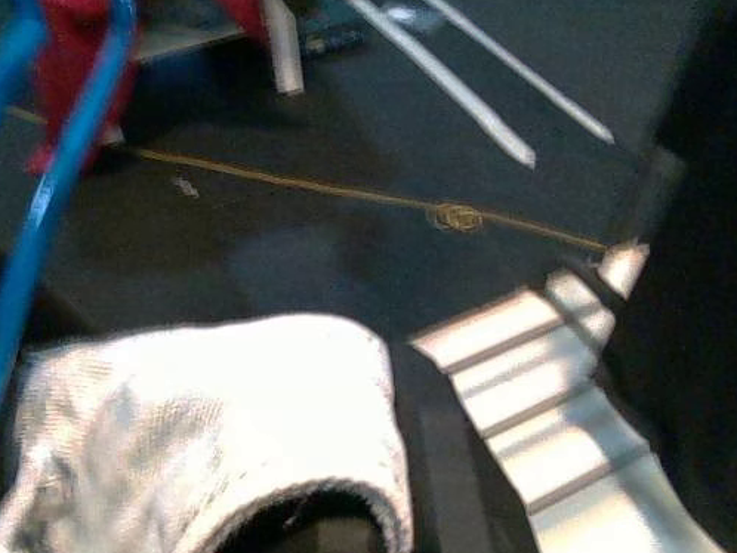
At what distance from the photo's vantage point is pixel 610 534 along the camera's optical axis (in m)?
0.852

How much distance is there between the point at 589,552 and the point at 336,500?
2.984 ft

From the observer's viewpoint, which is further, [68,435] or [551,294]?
[551,294]

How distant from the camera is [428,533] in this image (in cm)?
6.1

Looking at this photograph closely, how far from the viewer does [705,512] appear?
0.738 metres

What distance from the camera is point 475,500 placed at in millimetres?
63

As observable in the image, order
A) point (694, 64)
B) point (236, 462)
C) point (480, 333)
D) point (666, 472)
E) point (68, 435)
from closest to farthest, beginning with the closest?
point (236, 462)
point (68, 435)
point (694, 64)
point (666, 472)
point (480, 333)

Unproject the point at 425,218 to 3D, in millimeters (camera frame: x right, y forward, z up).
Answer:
(108, 1166, 112)

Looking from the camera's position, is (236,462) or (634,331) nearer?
(236,462)

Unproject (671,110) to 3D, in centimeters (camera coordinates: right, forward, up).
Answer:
(32.3, 66.6, 17.8)

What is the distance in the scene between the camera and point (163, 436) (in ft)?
0.252

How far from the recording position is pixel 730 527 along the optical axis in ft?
2.333

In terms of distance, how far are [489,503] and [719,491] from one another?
2.603 feet

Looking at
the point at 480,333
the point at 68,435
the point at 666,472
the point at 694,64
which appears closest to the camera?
the point at 68,435

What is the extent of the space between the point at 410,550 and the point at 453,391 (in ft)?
0.072

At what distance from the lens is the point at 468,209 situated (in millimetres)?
1182

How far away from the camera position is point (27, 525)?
95mm

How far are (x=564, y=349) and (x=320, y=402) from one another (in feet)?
3.335

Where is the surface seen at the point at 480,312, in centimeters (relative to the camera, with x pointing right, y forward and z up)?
(19.0, 103.7, -6.3)

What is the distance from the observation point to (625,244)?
1.145m

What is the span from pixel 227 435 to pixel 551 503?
0.837 metres

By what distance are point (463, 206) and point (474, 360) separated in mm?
346

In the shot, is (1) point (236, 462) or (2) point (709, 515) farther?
(2) point (709, 515)
